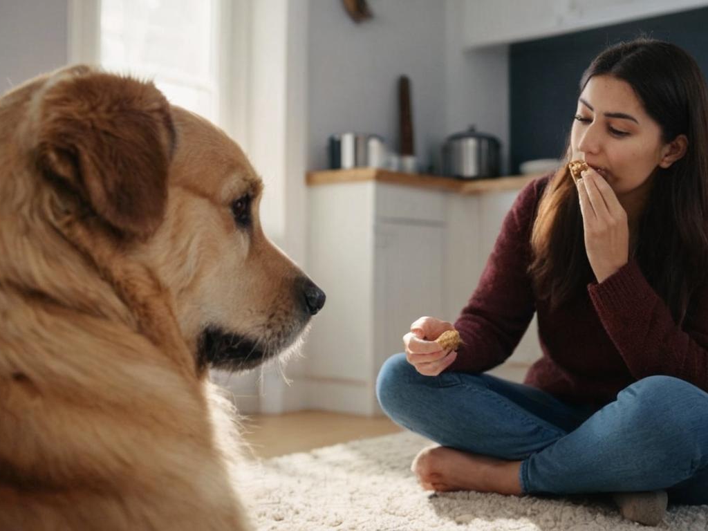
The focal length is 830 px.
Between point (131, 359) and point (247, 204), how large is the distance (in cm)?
34

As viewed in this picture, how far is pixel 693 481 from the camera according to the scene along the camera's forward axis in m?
1.54

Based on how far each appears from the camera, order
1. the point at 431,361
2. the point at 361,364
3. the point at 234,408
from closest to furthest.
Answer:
1. the point at 234,408
2. the point at 431,361
3. the point at 361,364

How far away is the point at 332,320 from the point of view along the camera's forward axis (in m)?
3.51

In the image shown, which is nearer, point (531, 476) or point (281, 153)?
point (531, 476)

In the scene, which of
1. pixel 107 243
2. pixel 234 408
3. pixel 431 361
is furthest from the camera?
pixel 431 361

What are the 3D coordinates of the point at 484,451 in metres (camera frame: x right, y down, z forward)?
(0.27, 0.38, 1.71)

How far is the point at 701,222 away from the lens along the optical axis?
1596mm

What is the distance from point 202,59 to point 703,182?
236 centimetres

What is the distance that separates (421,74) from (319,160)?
89cm

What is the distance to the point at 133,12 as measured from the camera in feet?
10.2

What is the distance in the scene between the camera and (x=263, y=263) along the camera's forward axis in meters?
1.22

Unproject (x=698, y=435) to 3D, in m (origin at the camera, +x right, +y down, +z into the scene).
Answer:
(0.60, 0.29, 1.41)

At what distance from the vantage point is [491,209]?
12.5ft

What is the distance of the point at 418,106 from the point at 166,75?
4.64 ft

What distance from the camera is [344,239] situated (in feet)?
11.4

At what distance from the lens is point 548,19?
407 cm

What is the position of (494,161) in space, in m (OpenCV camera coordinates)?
(0.69, -0.51, 4.05)

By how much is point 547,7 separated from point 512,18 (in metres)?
0.19

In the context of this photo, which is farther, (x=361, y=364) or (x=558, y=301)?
(x=361, y=364)

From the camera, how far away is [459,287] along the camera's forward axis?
3.93 metres

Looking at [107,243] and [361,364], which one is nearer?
[107,243]

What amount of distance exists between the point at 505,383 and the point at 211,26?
7.44 feet
